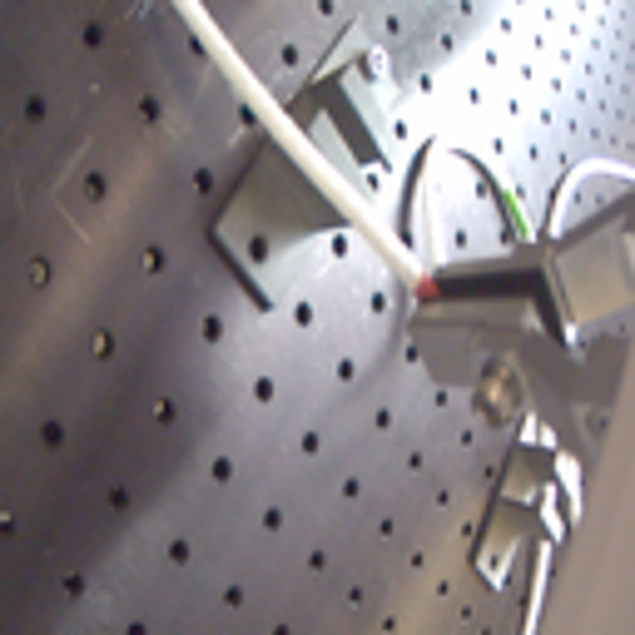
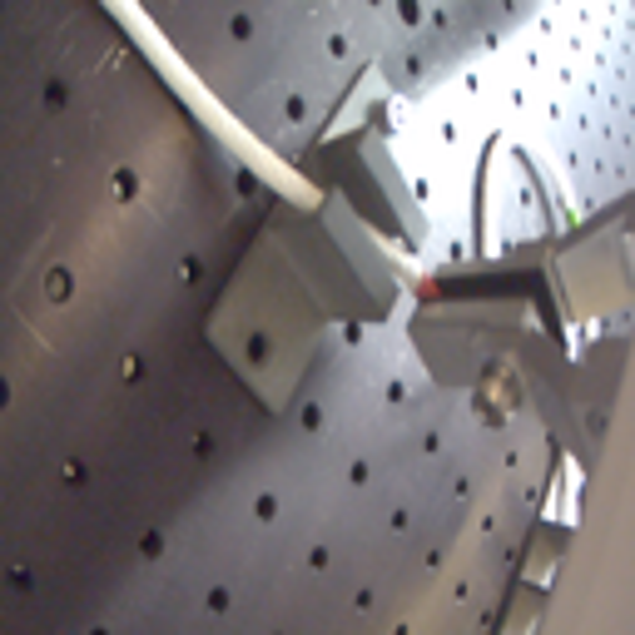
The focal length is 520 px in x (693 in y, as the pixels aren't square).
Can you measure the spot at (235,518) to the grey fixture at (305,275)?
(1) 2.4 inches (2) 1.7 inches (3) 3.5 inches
(1)
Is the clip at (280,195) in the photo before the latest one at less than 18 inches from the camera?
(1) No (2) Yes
(2)
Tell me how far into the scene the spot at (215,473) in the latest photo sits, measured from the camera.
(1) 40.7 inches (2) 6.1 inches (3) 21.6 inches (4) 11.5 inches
(2)
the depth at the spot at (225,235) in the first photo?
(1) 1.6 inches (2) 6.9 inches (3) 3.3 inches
(2)
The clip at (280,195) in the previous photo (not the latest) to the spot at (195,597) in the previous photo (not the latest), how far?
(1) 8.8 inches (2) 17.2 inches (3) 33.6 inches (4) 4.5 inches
(4)
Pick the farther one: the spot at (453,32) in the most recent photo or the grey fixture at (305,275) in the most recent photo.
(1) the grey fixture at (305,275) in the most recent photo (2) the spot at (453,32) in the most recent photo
(2)
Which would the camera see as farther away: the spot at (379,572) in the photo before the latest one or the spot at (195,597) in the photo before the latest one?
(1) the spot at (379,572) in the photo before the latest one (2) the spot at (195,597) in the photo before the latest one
(1)
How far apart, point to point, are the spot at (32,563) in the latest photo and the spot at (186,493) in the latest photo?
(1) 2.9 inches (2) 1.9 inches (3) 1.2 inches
(2)
